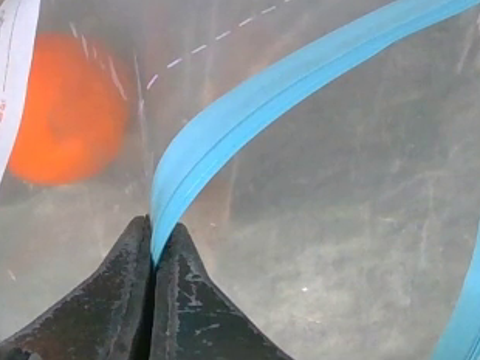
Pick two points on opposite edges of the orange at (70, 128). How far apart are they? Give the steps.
Actual size ~ 7.5 cm
Edge pixels: (58, 184), (91, 38)
Size in pixels = sqrt((91 - 58)**2 + (184 - 38)**2) = 150 px
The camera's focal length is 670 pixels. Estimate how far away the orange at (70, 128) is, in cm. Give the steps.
Distance from the camera = focal length * actual size / size in pixels = 670 * 7.5 / 150 = 33.5 cm
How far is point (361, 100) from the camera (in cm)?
34.5
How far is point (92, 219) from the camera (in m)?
0.379
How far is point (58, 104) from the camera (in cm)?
30.9
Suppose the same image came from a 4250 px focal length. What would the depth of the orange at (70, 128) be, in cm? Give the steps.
Distance from the camera = focal length * actual size / size in pixels = 4250 * 7.5 / 150 = 212.5 cm
